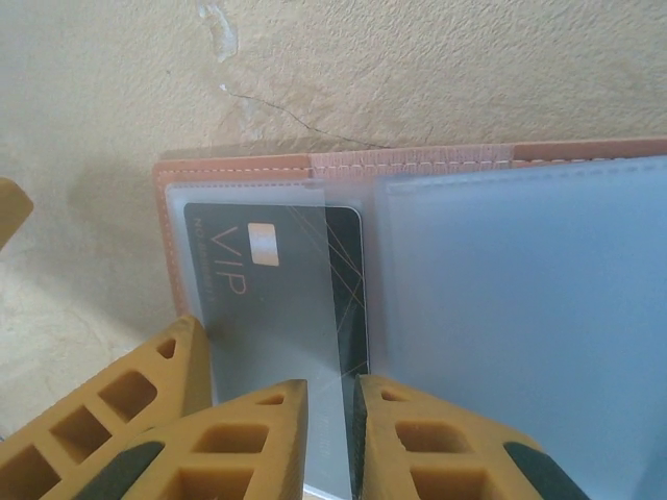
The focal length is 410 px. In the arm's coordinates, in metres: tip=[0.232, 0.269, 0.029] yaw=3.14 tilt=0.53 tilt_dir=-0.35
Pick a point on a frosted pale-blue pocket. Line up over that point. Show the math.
Frosted pale-blue pocket: at (521, 302)
Spot straight below the gripper: (355, 371)
Offset right in the image ≈ 0.035 m
Offset up in the image ≈ 0.025 m
Image right, in the arm's axes = (cos(yaw), sin(yaw)) = (cos(3.14), sin(3.14)) = (-1.000, 0.002)
Image up, in the arm's axes = (-sin(yaw), cos(yaw)) = (-0.002, -1.000)
Move = offset right × image right + offset up × image up = 0.035 × (-1.000, 0.002) + 0.025 × (-0.002, -1.000) = (-0.035, -0.025) m
New position = tip + move = (0.232, 0.269) + (-0.035, -0.025) = (0.197, 0.244) m
Distance to move = √((-0.035)² + (-0.025)²) = 0.043 m
Lined up before the move (within 0.02 m)? 0.043 ≥ 0.02, so no
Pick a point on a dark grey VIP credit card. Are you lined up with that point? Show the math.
Dark grey VIP credit card: at (276, 286)
Spot straight below the gripper: (355, 371)
Offset right in the image ≈ -0.023 m
Offset up in the image ≈ 0.019 m
Image right, in the arm's axes = (cos(yaw), sin(yaw)) = (cos(3.14), sin(3.14)) = (-1.000, 0.002)
Image up, in the arm's axes = (-sin(yaw), cos(yaw)) = (-0.002, -1.000)
Move = offset right × image right + offset up × image up = -0.023 × (-1.000, 0.002) + 0.019 × (-0.002, -1.000) = (0.023, -0.019) m
New position = tip + move = (0.232, 0.269) + (0.023, -0.019) = (0.255, 0.250) m
Distance to move = √(0.023² + (-0.019)²) = 0.030 m
Lined up (within 0.02 m)? 0.030 ≥ 0.02, so no
